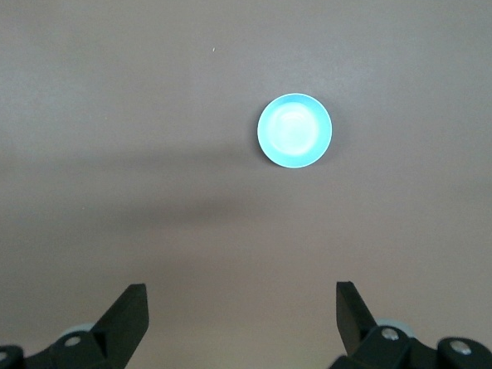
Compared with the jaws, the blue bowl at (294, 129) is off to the right.
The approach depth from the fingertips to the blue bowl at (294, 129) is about 40.2 centimetres.
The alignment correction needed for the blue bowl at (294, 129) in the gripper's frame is 6.9 centimetres right and 8.5 centimetres up.
